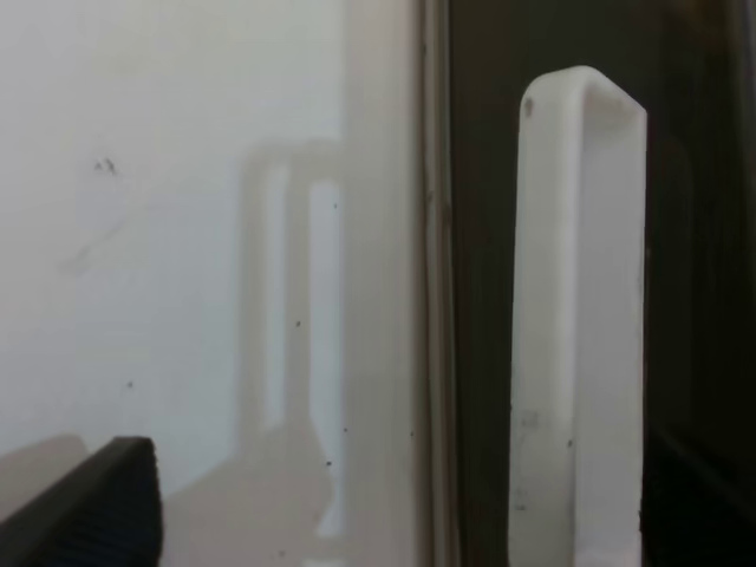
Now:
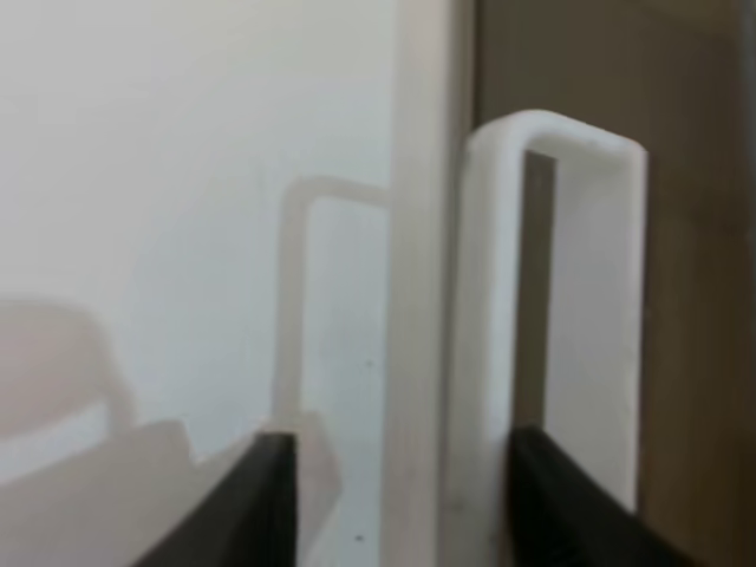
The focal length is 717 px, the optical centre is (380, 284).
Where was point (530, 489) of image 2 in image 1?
on the gripper
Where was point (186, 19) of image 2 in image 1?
out of view
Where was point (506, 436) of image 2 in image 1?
on the gripper
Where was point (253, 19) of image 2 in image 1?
out of view
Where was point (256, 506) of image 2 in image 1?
on the gripper
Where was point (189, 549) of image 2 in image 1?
on the gripper
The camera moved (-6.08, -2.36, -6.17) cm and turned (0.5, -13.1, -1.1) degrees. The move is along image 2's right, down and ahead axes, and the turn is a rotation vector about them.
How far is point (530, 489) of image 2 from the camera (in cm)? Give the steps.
In image 1: it moves with the camera, so can't triangulate
Depth by eye ~ 10.0 cm
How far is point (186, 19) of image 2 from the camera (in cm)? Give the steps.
In image 1: out of view, so can't triangulate
Depth by eye ~ 14.9 cm
